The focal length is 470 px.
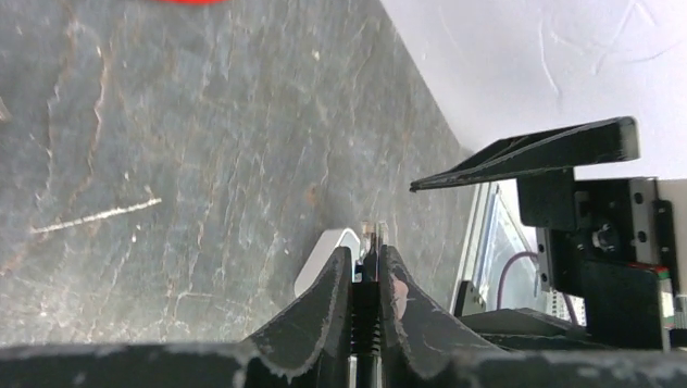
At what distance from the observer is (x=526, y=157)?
0.844 feet

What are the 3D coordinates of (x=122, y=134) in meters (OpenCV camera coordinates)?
(-0.122, -0.033, 0.267)

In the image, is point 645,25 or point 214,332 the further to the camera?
point 645,25

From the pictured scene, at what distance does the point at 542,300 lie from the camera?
83.3 centimetres

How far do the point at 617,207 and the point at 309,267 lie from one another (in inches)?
8.73

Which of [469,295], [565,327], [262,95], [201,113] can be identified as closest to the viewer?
[565,327]

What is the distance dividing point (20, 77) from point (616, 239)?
32.0 cm

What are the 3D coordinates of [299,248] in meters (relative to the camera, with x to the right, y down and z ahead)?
(-0.034, 0.042, 0.370)

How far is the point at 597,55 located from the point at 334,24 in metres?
0.312

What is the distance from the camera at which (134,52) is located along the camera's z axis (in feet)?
0.910

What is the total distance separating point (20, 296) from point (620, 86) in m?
0.606

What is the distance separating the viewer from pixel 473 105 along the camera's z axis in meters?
0.639

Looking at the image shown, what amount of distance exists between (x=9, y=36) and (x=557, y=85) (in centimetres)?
54.9

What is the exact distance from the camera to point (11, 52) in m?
0.228

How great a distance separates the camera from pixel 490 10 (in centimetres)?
52.0

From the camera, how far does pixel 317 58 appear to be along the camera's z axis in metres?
0.415

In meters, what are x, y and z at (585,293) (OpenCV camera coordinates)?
(0.140, 0.058, 0.264)

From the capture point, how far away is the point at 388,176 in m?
0.489

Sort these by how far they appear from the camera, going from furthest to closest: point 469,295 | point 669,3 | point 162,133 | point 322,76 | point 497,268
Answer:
point 497,268, point 469,295, point 669,3, point 322,76, point 162,133

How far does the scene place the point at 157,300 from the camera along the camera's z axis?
0.894 ft

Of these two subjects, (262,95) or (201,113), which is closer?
(201,113)

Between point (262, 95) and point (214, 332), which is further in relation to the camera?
point (262, 95)

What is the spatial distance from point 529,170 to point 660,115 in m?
0.426
